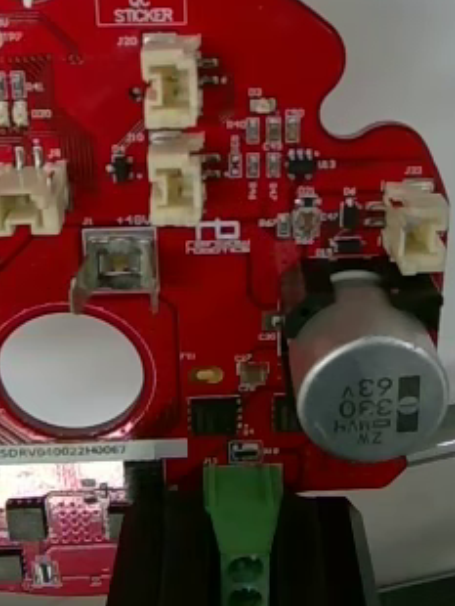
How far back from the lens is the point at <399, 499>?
Roughly 16.3 centimetres.
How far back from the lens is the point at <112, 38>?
Roughly 8.6 centimetres.
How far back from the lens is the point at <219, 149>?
Roughly 9.3 centimetres.
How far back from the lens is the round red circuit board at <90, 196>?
Roughly 9.6 centimetres.
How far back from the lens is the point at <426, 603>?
Roughly 15.6 centimetres.
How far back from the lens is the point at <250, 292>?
Roughly 10.3 centimetres.
